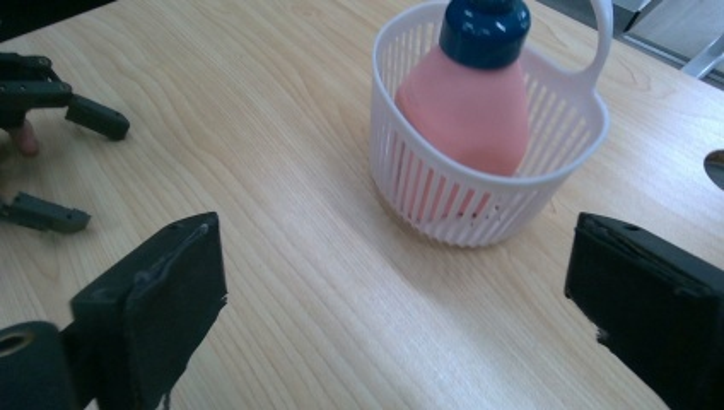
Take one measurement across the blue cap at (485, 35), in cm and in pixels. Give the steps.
Real size ≈ 3.6 cm
Edge pixels: (441, 35), (526, 35)
Size in the image = 526 − 441 = 85 px
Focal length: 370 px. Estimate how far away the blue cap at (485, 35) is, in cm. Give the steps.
Distance = focal length × real size / size in the image = 370 × 3.6 / 85 = 15.7 cm
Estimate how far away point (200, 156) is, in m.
0.29
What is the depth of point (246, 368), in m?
0.21
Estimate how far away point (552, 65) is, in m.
0.20
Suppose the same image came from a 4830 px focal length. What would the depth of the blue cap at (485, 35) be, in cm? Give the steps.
Distance = focal length × real size / size in the image = 4830 × 3.6 / 85 = 204.6 cm
